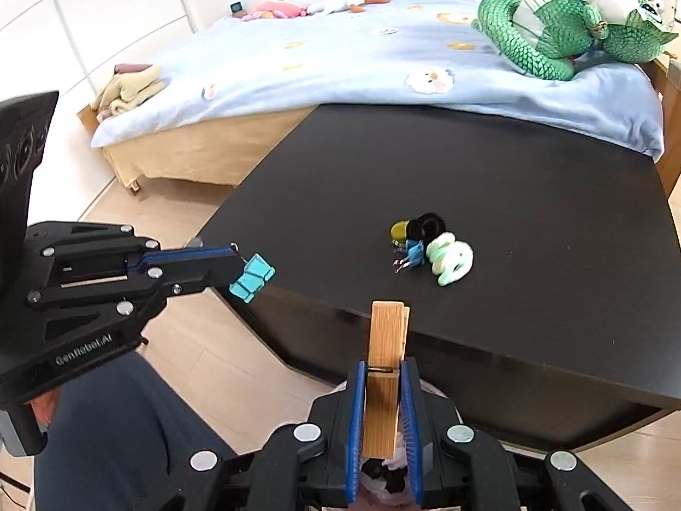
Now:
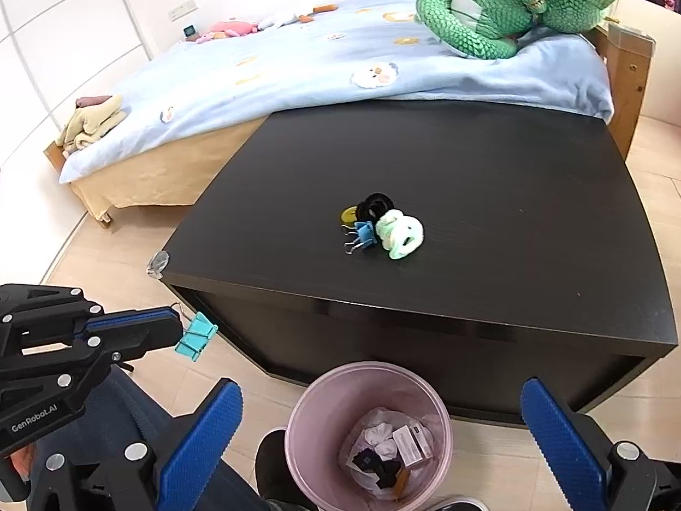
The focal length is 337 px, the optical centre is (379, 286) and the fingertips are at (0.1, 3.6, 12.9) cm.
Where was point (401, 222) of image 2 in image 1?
[453, 247]
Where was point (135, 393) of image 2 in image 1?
[145, 370]
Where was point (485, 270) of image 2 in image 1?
[526, 304]
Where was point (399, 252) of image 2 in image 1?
[447, 278]
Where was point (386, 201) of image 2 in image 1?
[439, 221]
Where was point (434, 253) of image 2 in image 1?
[479, 280]
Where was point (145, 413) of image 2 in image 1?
[156, 392]
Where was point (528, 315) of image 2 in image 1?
[560, 356]
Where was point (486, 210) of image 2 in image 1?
[532, 241]
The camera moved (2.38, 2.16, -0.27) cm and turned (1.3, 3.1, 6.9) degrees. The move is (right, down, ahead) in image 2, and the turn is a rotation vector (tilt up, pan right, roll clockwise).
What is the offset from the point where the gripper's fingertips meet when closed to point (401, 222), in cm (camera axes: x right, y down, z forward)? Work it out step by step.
In image 1: (453, 247)
Lens distortion: small
Corrected for the turn = (453, 247) rotated by (-1.3, -3.1, -6.9) degrees = (429, 248)
Disparity in x = 429 − 401 = 28 px
Pixels from centre = 429 − 379 = 50 px
Depth = (focal length × move right − pixels from centre × move ahead) ÷ disparity = (337 × 2.38 − 50 × (-0.27)) ÷ 28 = (802.06 − (-13.5)) ÷ 28 = 815.56 ÷ 28 = 29.1 cm
Right of the camera = (x − centre x) × depth ÷ focal length = (401 − 379) × 29.1 ÷ 337 = 1.9 cm
Down from the camera = (y − centre y) × depth ÷ focal length = (222 − 286) × 29.1 ÷ 337 = -5.5 cm
From the fingertips = (right, down, depth) − fingertips = (1.9, -5.5, 29.1) − (0.1, 3.6, 12.9) = (1.8, -9.1, 16.2) cm
If I closed now, would that point be between the fingertips? no
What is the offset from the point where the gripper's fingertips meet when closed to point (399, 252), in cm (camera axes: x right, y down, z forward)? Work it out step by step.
In image 1: (447, 278)
Lens distortion: small
Corrected for the turn = (447, 278) rotated by (-1.3, -3.1, -6.9) degrees = (427, 279)
Disparity in x = 427 − 399 = 28 px
Pixels from centre = 427 − 379 = 48 px
Depth = (focal length × move right − pixels from centre × move ahead) ÷ disparity = (337 × 2.38 − 48 × (-0.27)) ÷ 28 = (802.06 − (-12.96)) ÷ 28 = 815.02 ÷ 28 = 29.1 cm
Right of the camera = (x − centre x) × depth ÷ focal length = (399 − 379) × 29.1 ÷ 337 = 1.7 cm
Down from the camera = (y − centre y) × depth ÷ focal length = (252 − 286) × 29.1 ÷ 337 = -2.9 cm
From the fingertips = (right, down, depth) − fingertips = (1.7, -2.9, 29.1) − (0.1, 3.6, 12.9) = (1.6, -6.5, 16.2) cm
If I closed now, would that point be between the fingertips? no
